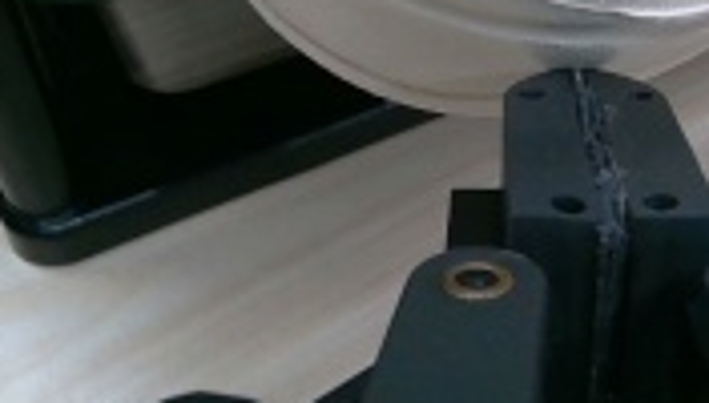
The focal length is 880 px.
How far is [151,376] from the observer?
20.7cm

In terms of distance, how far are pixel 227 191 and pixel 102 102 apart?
0.04 m

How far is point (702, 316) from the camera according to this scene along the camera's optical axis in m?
0.07

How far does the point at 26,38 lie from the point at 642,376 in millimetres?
138

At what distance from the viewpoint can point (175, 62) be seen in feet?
0.84

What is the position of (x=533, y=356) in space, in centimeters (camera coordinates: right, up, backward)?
(1.3, -1.1, -6.4)

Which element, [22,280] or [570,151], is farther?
[22,280]

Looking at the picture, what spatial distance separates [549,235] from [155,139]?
160mm

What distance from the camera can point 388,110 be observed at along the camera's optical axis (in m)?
0.24

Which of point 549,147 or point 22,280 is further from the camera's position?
point 22,280

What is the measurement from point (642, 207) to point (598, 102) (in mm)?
23

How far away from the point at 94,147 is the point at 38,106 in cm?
3.4

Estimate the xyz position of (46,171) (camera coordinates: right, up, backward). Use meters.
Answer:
(-0.065, 0.007, -0.203)

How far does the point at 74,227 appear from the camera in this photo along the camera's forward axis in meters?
0.21

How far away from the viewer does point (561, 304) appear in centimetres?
8.1

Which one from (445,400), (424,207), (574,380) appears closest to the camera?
(445,400)

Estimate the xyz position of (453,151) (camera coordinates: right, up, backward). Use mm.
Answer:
(28, 14, -242)

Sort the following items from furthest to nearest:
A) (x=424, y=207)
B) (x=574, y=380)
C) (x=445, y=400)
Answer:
(x=424, y=207), (x=574, y=380), (x=445, y=400)

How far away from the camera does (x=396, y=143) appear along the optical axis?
243mm

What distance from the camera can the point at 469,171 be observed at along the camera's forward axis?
0.24 meters

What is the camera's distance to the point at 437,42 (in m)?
0.11

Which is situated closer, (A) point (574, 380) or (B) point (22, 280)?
(A) point (574, 380)
